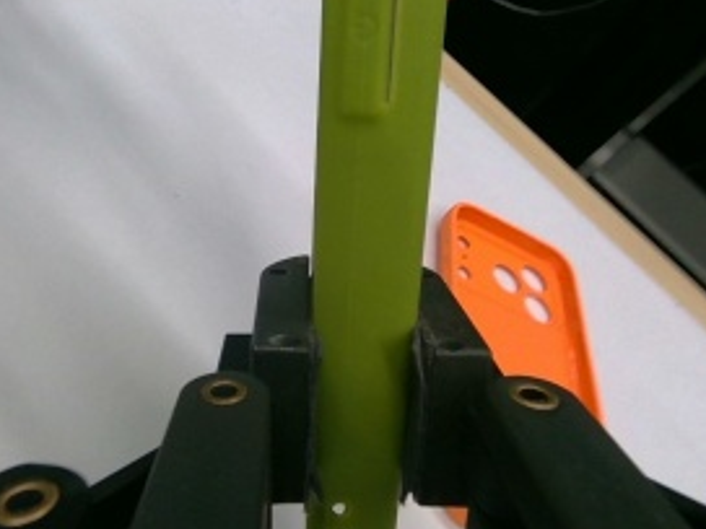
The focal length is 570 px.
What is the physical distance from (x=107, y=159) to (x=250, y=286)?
7.2 centimetres

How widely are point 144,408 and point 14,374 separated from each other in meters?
0.036

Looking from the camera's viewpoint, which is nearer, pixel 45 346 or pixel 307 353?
pixel 307 353

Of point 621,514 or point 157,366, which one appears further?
point 157,366

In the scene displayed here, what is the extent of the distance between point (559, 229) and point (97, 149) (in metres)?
0.257

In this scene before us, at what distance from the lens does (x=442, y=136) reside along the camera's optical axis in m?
0.341

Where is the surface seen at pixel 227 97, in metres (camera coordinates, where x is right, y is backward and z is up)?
(-0.059, -0.259, 0.079)

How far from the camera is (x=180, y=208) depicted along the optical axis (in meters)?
0.205

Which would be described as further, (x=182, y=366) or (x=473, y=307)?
(x=473, y=307)

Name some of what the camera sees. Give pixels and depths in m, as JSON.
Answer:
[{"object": "green phone case", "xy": [377, 211], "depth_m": 0.075}]

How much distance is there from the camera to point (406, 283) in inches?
3.11

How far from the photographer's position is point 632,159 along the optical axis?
148.9 centimetres

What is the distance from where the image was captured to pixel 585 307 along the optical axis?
0.304m

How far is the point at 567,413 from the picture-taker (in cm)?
6.8

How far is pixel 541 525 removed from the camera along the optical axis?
5.4 cm

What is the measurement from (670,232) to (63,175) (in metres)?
1.593

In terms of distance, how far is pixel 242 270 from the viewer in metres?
0.203

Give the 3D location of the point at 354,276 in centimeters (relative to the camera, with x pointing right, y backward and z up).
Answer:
(0.0, -7.7, -0.2)
